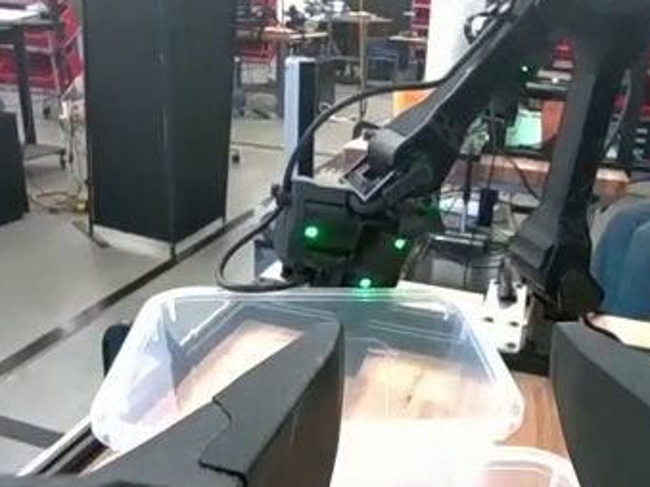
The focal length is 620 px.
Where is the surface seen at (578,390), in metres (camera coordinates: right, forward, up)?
(0.038, 0.089, -0.022)

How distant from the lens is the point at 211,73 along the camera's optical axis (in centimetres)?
334.0

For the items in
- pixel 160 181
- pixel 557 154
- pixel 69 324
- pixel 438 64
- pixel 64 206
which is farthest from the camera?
pixel 64 206

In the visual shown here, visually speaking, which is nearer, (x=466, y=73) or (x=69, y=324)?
(x=466, y=73)

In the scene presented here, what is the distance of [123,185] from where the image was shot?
3415 millimetres

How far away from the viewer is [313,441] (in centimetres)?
8.2

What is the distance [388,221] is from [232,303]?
0.496 feet

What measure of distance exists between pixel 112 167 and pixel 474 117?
10.295 feet

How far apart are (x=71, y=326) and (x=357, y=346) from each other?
233.2 centimetres

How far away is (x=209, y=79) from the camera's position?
3336 mm

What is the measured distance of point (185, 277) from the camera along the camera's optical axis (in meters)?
3.113

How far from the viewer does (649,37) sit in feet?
1.777

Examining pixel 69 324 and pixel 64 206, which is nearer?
pixel 69 324

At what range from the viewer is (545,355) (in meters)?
0.670

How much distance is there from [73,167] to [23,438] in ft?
9.693

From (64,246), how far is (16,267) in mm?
315

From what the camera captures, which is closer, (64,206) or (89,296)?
(89,296)

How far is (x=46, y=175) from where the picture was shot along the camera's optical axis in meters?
4.364

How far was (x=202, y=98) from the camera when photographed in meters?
3.324

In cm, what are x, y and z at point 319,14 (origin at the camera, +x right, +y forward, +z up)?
(-3.1, 489.6, 179.2)

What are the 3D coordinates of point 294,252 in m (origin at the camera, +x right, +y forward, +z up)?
(-0.024, 0.539, -0.007)

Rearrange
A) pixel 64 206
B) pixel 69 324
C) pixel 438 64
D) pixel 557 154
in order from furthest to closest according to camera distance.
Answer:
1. pixel 64 206
2. pixel 69 324
3. pixel 438 64
4. pixel 557 154

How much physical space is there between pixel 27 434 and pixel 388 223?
180.1 cm
